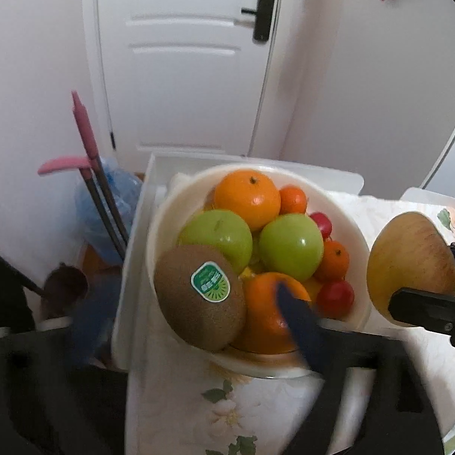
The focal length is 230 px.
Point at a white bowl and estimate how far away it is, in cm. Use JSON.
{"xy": [160, 219], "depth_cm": 17.7}
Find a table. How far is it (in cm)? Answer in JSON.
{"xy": [137, 227], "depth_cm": 16.9}
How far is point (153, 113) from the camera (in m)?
1.056
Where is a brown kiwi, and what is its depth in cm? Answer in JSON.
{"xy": [201, 302], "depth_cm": 10.8}
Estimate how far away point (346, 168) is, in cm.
64.8
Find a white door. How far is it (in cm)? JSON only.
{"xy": [190, 69], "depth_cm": 87.9}
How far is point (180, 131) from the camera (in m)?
1.143
